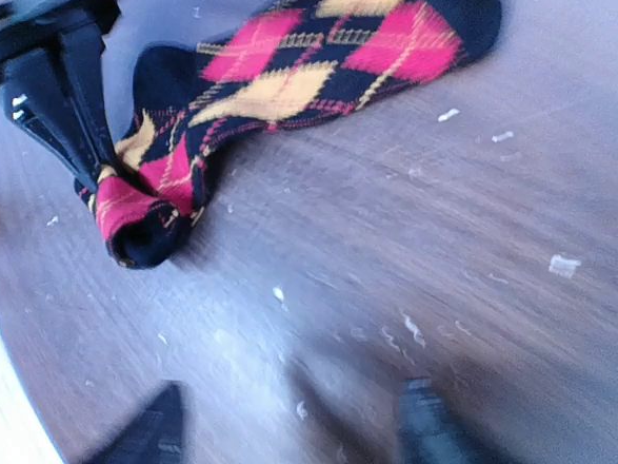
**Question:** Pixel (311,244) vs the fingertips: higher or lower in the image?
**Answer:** higher

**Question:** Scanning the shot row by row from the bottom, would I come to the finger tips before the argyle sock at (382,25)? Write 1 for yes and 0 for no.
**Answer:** 1

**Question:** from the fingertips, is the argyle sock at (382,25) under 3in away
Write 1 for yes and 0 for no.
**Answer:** 0

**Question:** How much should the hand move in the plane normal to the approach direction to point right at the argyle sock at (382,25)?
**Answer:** 1.5in right, 4.1in up

